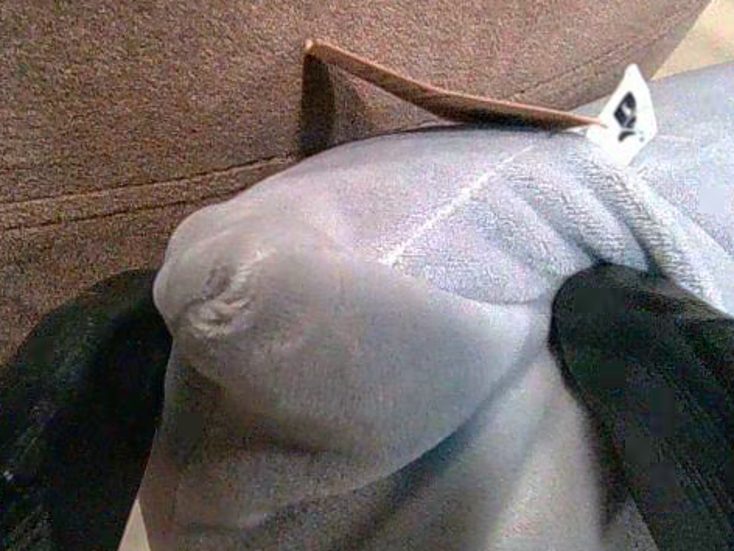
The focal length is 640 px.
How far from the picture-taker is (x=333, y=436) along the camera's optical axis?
75 millimetres

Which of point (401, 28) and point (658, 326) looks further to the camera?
point (401, 28)

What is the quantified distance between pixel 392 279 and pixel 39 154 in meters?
0.072

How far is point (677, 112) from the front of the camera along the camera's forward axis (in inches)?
5.18

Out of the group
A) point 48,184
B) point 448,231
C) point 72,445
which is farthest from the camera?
point 48,184

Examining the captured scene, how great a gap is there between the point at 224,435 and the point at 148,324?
0.057 feet

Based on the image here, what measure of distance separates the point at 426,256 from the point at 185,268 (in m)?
0.030

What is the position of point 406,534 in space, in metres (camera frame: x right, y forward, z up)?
(0.005, 0.085, -0.034)

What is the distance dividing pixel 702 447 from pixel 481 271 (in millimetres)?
32

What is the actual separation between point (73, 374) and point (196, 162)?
6.5cm

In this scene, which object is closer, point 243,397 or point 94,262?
point 243,397

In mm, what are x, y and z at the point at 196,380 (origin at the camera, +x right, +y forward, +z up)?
(-22, 80, -13)

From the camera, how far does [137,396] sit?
0.080 meters

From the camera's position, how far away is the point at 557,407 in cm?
9.6

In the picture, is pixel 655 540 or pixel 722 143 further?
pixel 722 143

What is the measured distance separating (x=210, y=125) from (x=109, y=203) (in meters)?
0.024

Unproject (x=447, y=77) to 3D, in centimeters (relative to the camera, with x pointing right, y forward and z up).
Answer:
(1.9, 14.6, 4.6)

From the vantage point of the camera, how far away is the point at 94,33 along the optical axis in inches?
3.94

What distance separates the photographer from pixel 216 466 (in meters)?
0.084

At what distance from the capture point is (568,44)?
17.1 cm

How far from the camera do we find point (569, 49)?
172mm

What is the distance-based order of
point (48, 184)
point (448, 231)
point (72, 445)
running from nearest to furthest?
1. point (72, 445)
2. point (448, 231)
3. point (48, 184)

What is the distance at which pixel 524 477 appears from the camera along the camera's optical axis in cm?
9.1
